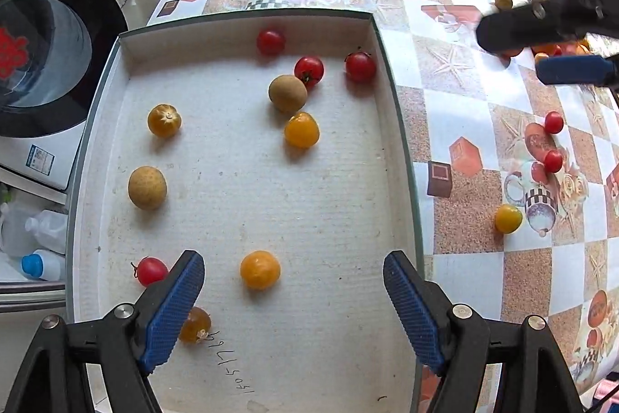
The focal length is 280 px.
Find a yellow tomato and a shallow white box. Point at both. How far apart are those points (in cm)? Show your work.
Yellow tomato: pixel (260, 270), depth: about 14.4 cm
Shallow white box: pixel (401, 141), depth: about 15.5 cm
Gap across the image: about 10.7 cm
Depth gap = 15.5 - 14.4 = 1.1 cm
Total distance = sqrt(gap across the image^2 + depth gap^2) = sqrt(10.7^2 + 1.1^2) = 10.8 cm
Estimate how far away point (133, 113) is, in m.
0.194
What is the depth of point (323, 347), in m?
0.146
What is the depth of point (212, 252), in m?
0.162
